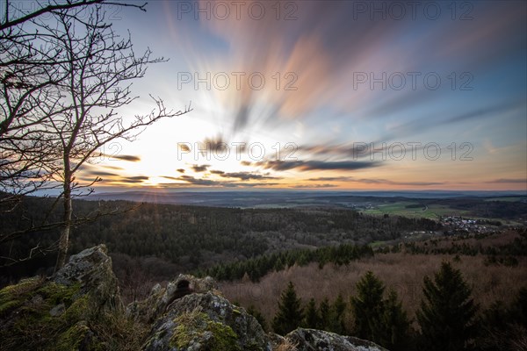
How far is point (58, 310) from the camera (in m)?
4.473
